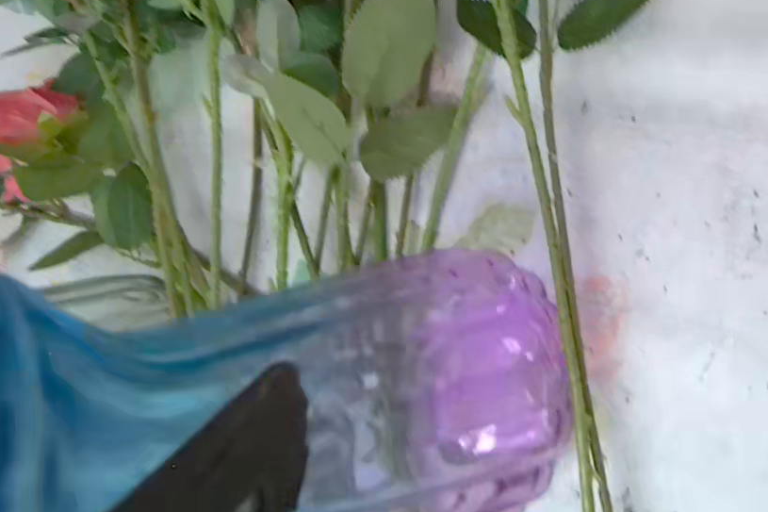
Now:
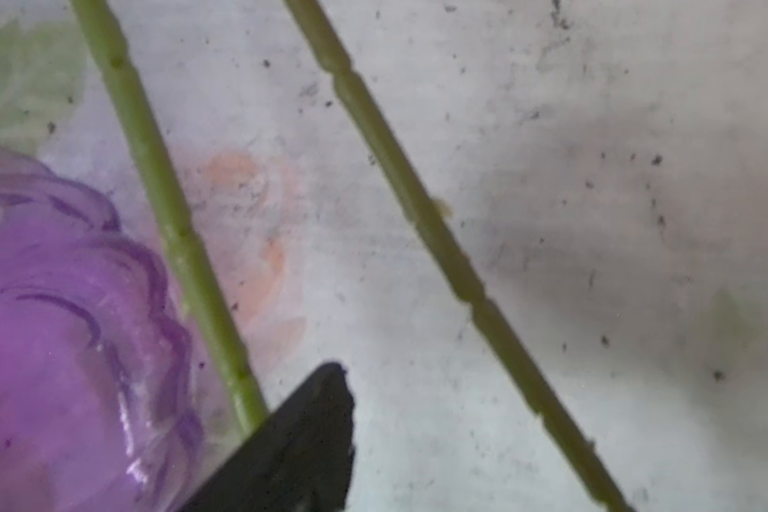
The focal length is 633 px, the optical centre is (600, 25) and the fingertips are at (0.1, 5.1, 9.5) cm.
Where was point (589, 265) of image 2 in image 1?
[764, 351]
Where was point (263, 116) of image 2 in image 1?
[616, 261]
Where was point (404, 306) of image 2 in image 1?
[673, 360]
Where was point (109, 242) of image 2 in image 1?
[540, 305]
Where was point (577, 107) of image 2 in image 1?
[762, 277]
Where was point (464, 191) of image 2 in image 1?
[707, 308]
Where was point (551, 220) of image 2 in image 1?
[747, 327]
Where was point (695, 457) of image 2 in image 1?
out of view
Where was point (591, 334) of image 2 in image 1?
[763, 384]
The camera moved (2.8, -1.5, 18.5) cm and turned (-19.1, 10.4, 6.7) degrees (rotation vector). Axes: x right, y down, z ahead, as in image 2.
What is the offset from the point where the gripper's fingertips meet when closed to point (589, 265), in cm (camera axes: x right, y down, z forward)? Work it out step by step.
Match in image 1: (764, 351)
Lens distortion: small, but non-square pixels can throw off triangulation
Estimated depth ≈ 12.0 cm
Right of the camera ≈ -0.2 cm
Down from the camera ≈ 4.2 cm
From the fingertips = (right, down, depth) − fingertips = (-0.2, 4.2, 12.0) − (0.1, 5.1, 9.5) = (-0.3, -0.9, 2.5) cm
Between the fingers? no
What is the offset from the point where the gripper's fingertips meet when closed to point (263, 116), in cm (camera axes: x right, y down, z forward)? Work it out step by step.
Match in image 1: (616, 261)
Lens distortion: small
Without the rotation = (616, 261) rotated by (19.1, -10.4, -6.7) degrees = (516, 44)
Shift in x = 516 − 263 = 253 px
Pixels from centre = 516 − 600 = -84 px
Depth = (focal length × move right − pixels from centre × move ahead) / shift = (633 × 2.8 − (-84) × 18.5) / 253 = (1772.4 − (-1554)) / 253 = 3326.4 / 253 = 13.1 cm
Right of the camera ≈ -7.0 cm
Down from the camera ≈ 1.7 cm
From the fingertips = (right, down, depth) − fingertips = (-7.0, 1.7, 13.1) − (0.1, 5.1, 9.5) = (-7.1, -3.4, 3.6) cm
Between the fingers? no
